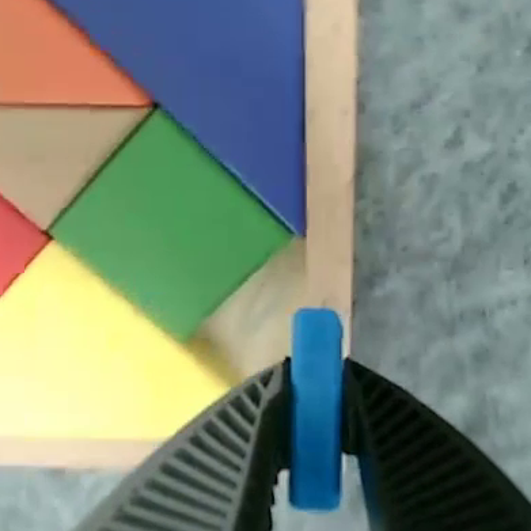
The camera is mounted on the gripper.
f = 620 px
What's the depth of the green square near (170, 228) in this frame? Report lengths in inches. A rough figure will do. 5
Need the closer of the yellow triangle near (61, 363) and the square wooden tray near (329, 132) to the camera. square wooden tray
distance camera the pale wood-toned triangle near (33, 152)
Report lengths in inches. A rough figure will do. 5
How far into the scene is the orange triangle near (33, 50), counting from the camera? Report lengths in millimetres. 111
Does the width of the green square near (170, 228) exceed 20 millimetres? Yes
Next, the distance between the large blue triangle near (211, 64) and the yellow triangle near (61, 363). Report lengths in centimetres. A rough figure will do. 7
